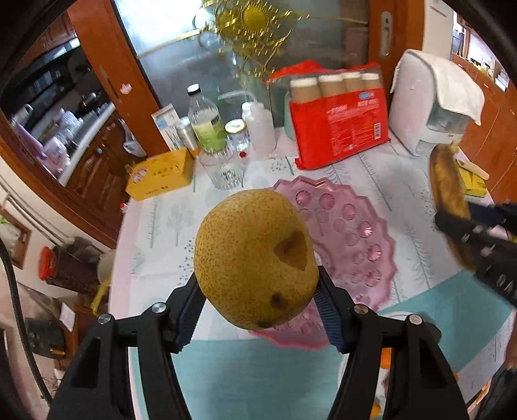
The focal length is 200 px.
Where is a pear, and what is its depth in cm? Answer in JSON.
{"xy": [255, 268], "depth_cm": 8.0}
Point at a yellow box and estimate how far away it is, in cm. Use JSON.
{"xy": [164, 172], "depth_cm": 44.7}
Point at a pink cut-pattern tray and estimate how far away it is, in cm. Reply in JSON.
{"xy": [354, 245], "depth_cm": 31.1}
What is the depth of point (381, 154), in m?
0.432
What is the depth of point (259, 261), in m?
0.080
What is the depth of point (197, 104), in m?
0.381
